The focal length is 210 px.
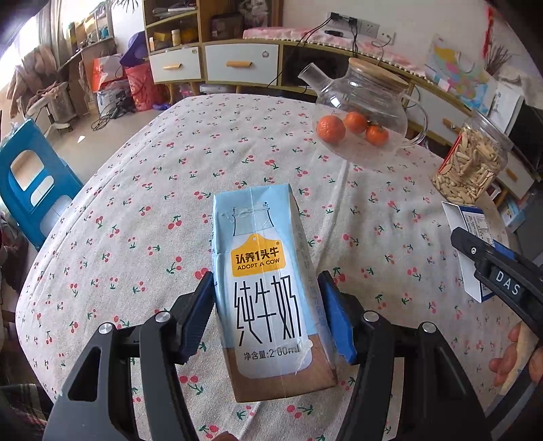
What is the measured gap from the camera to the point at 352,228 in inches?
7.64

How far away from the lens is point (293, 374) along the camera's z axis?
71 millimetres

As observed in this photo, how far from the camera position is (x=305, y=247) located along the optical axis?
0.360ft

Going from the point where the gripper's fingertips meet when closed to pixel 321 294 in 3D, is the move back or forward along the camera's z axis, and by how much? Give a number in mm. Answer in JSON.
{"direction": "back", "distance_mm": 29}

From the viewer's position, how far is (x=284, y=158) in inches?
9.90

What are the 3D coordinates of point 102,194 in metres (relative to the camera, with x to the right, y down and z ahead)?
(-0.226, -0.041, 0.219)

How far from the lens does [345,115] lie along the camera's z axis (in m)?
0.224

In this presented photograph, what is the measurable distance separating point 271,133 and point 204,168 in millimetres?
114

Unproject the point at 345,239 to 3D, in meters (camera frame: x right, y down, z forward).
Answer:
(0.074, 0.014, 0.186)

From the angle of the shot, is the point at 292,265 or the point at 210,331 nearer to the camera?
the point at 292,265

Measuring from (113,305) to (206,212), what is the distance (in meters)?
0.131

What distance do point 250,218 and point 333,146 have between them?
213 mm

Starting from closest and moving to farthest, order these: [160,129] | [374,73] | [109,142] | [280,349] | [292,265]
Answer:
[280,349] < [292,265] < [374,73] < [160,129] < [109,142]

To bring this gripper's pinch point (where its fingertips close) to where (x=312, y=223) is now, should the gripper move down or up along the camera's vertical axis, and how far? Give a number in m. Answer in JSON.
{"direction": "up", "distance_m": 0.036}

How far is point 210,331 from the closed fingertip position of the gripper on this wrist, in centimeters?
6.2

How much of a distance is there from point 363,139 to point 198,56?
3.087ft

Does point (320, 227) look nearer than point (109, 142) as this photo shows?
Yes

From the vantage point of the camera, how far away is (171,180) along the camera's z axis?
0.754 feet

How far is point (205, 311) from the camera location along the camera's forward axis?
8.8cm

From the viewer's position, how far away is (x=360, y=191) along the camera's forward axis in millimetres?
223

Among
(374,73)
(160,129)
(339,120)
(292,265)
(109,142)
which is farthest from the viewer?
(109,142)

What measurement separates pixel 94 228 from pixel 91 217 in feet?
0.076

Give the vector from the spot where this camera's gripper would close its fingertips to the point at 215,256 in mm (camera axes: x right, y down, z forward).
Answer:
(-27, -18, -25)

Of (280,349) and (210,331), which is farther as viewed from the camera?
(210,331)

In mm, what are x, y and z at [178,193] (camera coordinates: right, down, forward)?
(-100, -34, 216)

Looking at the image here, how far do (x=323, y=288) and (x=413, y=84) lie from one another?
0.905 metres

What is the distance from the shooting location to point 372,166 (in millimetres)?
258
